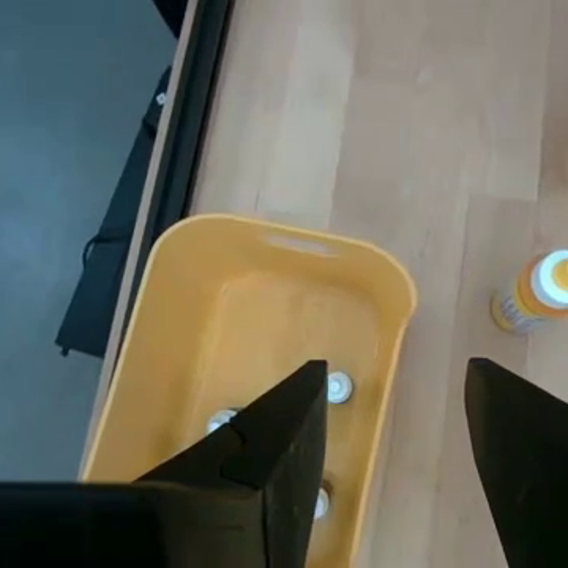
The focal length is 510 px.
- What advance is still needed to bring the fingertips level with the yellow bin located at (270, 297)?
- About 0.222 m along the axis.
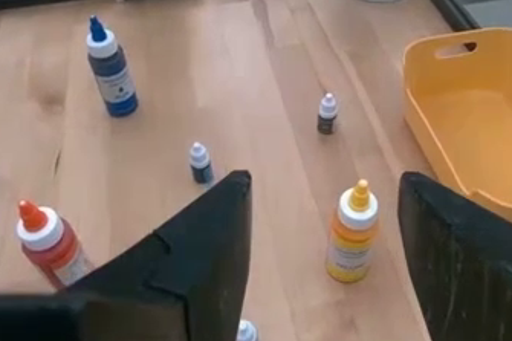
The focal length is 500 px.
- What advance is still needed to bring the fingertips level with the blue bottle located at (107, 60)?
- About 0.374 m along the axis.
